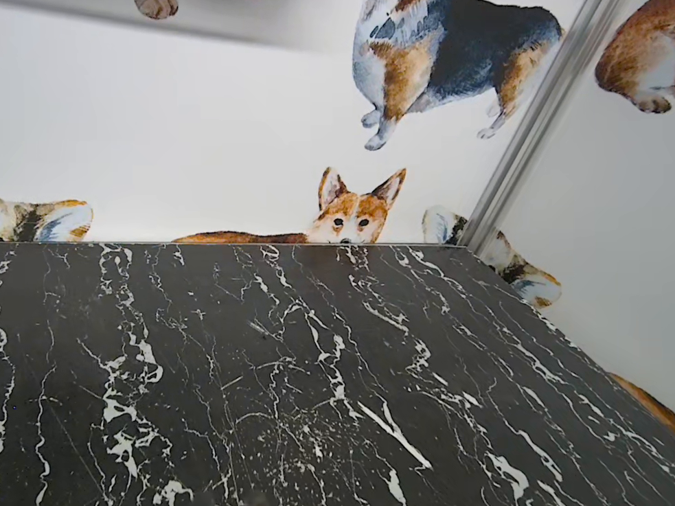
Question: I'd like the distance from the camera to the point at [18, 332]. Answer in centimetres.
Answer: 38

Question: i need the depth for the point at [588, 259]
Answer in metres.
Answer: 0.76

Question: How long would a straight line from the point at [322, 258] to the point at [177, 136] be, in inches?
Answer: 10

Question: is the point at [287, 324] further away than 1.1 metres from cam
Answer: no

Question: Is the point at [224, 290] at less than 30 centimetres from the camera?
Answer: no

